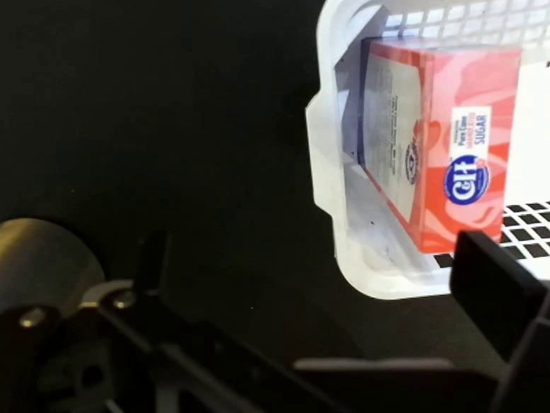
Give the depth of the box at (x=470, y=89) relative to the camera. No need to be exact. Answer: 9 inches.
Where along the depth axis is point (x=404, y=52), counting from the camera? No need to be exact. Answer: 11 inches.
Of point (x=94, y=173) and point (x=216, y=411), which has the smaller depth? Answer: Point (x=216, y=411).
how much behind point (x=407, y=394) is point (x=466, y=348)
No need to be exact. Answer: 15 inches.
